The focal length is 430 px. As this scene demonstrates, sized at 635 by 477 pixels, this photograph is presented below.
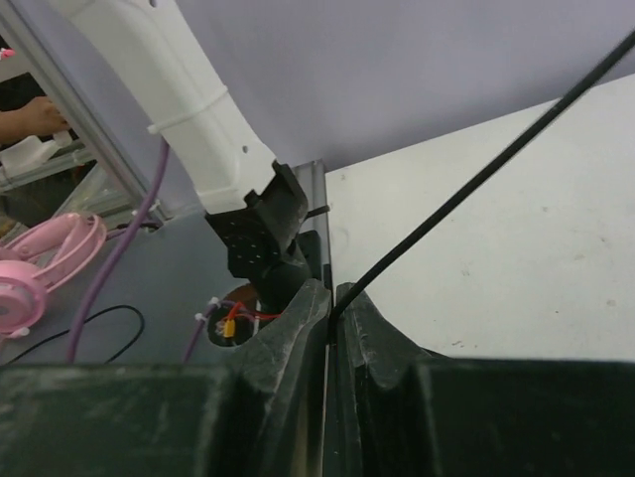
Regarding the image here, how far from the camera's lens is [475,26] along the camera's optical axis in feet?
1.897

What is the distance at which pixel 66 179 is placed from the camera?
1238mm

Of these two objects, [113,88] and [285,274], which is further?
[113,88]

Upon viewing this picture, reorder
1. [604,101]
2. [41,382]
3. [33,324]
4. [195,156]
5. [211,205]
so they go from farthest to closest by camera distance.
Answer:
[33,324]
[604,101]
[211,205]
[195,156]
[41,382]

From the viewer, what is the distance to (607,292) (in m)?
0.350

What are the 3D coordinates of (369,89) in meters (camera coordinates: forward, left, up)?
(0.633, -0.078, 0.220)

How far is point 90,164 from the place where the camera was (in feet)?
3.828

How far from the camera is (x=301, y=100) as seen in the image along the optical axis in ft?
2.114

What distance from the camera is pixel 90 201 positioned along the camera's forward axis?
0.921 metres

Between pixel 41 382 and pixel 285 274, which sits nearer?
pixel 41 382

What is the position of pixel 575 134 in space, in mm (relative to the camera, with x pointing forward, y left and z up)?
(527, -329, 132)

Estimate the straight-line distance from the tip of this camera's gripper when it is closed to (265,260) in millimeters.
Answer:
257

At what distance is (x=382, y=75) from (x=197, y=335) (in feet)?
1.423

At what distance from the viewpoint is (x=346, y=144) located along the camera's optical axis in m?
0.689

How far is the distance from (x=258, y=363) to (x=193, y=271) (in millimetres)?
535

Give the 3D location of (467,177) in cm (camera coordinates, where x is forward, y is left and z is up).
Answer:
(54.2, -19.3, 7.8)

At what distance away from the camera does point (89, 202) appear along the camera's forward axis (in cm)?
92.4

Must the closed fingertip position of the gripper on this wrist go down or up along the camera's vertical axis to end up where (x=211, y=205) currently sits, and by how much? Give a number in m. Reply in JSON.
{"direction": "up", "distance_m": 0.047}

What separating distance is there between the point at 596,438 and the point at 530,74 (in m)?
0.707

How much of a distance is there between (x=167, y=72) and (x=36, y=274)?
0.433 meters

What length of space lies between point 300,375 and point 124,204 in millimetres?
862

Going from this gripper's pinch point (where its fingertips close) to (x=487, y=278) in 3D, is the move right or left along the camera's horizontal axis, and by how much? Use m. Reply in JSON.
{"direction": "right", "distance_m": 0.160}

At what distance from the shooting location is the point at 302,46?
596 millimetres

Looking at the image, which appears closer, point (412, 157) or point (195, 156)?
point (195, 156)

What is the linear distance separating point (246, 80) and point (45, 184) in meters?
0.930

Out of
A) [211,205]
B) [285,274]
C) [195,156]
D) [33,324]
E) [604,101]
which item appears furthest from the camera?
[33,324]

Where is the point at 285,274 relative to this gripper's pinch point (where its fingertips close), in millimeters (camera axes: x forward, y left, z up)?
(276, 36, -17)
